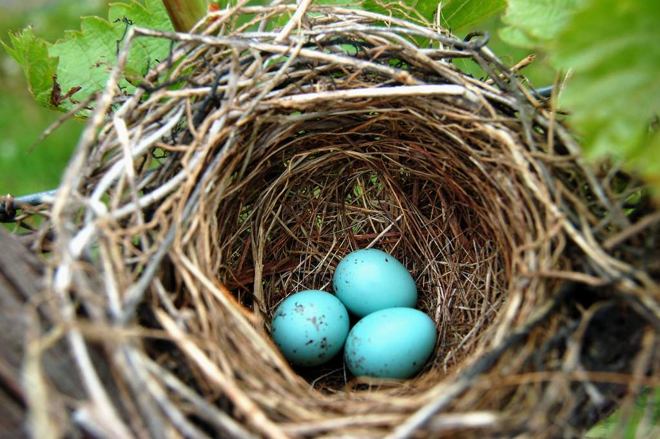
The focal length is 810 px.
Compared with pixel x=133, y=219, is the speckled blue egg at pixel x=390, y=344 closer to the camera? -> nope
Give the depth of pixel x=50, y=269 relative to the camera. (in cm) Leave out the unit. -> 16.9
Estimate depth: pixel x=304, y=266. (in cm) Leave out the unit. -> 25.3
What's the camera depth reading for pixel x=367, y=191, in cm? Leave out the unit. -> 25.7
